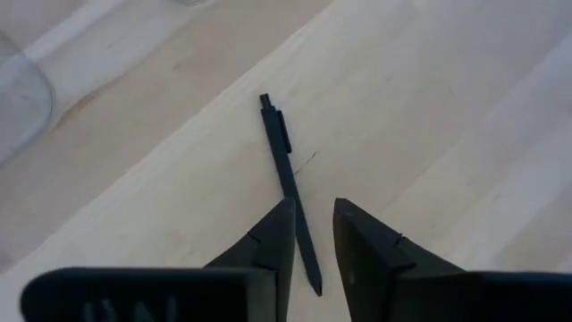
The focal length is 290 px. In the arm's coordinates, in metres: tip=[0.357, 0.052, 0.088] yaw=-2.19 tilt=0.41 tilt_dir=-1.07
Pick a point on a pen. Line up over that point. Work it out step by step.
Pen: pixel (288, 174)
Going straight down, the gripper lands at: (278, 194)
Offset right in the image ≈ 0.006 m
Offset up in the image ≈ 0.014 m
Image right, in the arm's axes = (cos(yaw), sin(yaw)) = (cos(-2.19), sin(-2.19)) = (-0.580, -0.814)
Image up, in the arm's axes = (-sin(yaw), cos(yaw)) = (0.814, -0.580)
Move = offset right × image right + offset up × image up = 0.006 × (-0.580, -0.814) + 0.014 × (0.814, -0.580) = (0.008, -0.013) m
Goal = tip + move = (0.357, 0.052) + (0.008, -0.013) = (0.365, 0.039) m
Distance to move = √(0.008² + (-0.013)²) = 0.015 m
Already lined up (within 0.02 m)? 0.015 < 0.02, so yes
